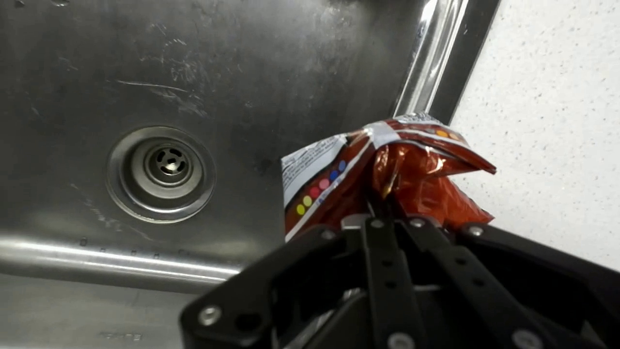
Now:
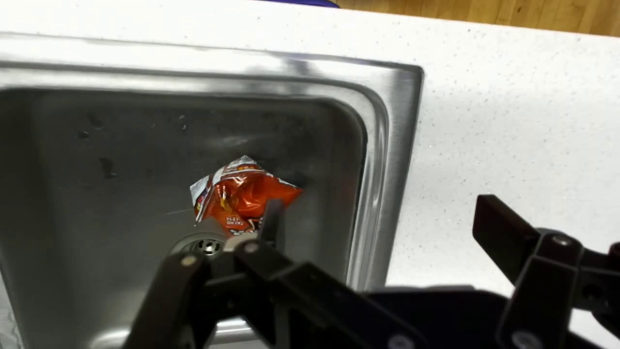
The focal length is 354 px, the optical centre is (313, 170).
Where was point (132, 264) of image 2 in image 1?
[60, 148]
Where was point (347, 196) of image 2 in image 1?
[383, 86]
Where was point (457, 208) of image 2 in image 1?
[521, 135]
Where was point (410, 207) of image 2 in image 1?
[467, 114]
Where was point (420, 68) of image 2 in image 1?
out of view
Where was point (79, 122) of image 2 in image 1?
out of view
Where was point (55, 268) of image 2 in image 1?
out of view
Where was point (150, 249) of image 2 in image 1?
[91, 131]
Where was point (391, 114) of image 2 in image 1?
out of view
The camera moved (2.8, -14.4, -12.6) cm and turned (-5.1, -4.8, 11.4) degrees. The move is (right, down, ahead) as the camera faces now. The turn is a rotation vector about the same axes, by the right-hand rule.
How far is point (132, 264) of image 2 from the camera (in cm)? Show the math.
Match in image 1: (60, 148)
Lens distortion: small
Corrected for the turn = (60, 148) rotated by (5.1, 4.8, -11.4) degrees = (99, 164)
Shift in y = 164 - 264 = -100 px
Pixels from centre = 164 - 170 = -6 px
Depth = (focal length * move down - pixels from centre * move ahead) / shift = (354 * (-14.4) - (-6) * (-12.6)) / (-100) = (-5097.6 - 75.6) / (-100) = -5173.2 / (-100) = 51.7 cm
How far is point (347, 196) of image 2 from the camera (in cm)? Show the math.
Match in image 1: (383, 86)
Lens distortion: small
Corrected for the turn = (383, 86) rotated by (5.1, 4.8, -11.4) degrees = (394, 34)
Shift in y = 34 - 196 = -162 px
Pixels from centre = 34 - 170 = -136 px
Depth = (focal length * move down - pixels from centre * move ahead) / shift = (354 * (-14.4) - (-136) * (-12.6)) / (-162) = (-5097.6 - 1713.6) / (-162) = -6811.2 / (-162) = 42.0 cm
